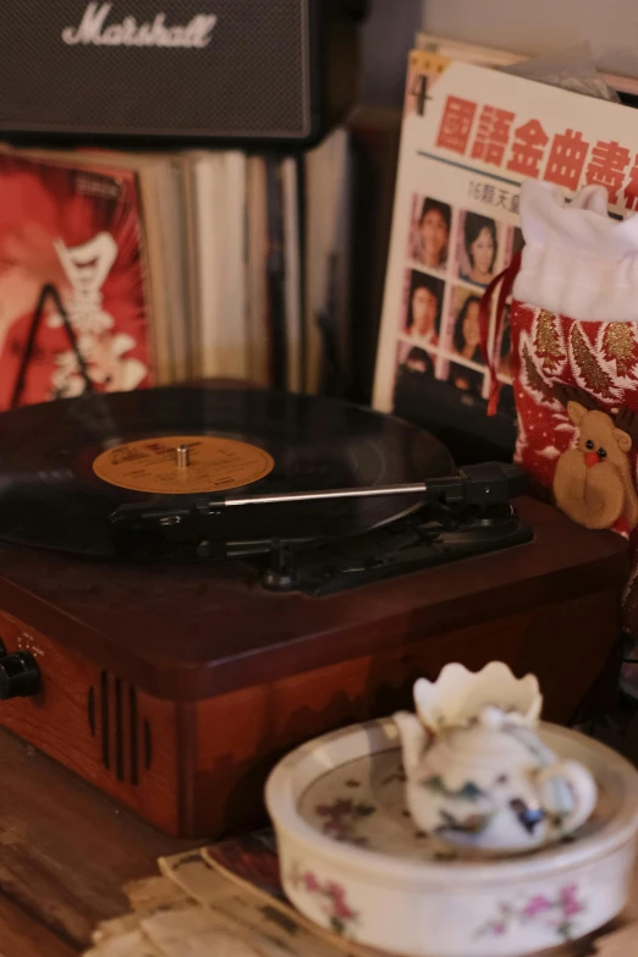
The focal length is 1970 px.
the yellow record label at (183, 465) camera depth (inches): 43.2
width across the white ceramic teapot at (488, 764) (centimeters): 9.0
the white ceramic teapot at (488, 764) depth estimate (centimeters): 82.9
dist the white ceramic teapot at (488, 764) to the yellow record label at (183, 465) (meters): 0.331
